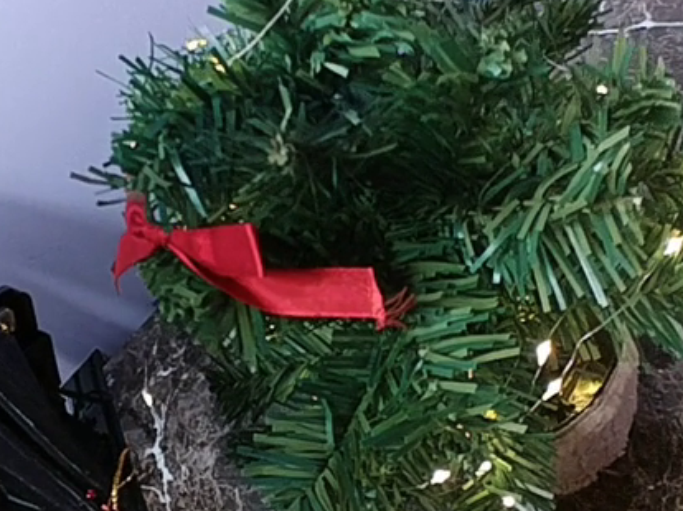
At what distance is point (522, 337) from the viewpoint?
147 mm

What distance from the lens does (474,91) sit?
129mm

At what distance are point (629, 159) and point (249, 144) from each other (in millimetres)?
89

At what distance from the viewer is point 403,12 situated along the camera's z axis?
0.392 feet

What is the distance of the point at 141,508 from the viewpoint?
41.9cm

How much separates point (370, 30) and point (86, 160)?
0.578m

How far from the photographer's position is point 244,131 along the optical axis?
0.461ft

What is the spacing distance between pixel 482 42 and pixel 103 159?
60.3 cm

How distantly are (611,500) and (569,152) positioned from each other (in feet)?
0.605

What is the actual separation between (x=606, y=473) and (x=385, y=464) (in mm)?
150

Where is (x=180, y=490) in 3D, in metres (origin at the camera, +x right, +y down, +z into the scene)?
(-0.124, 0.186, 0.406)

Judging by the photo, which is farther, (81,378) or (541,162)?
(81,378)

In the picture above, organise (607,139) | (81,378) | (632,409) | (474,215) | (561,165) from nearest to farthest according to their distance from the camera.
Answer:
1. (607,139)
2. (561,165)
3. (474,215)
4. (632,409)
5. (81,378)

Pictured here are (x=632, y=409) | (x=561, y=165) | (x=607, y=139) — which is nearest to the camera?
(x=607, y=139)

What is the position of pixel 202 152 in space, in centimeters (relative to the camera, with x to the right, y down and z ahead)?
(-3.5, -2.7, 14.0)

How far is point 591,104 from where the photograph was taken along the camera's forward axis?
127 mm

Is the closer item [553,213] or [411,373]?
[553,213]

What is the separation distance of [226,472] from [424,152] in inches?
12.91

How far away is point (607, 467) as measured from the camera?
244 mm

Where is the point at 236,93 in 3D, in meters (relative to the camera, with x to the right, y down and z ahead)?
(-0.028, -0.044, 0.146)

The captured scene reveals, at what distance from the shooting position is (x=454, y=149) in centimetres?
14.9

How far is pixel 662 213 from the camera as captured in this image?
13.5 cm

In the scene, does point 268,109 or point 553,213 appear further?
point 268,109
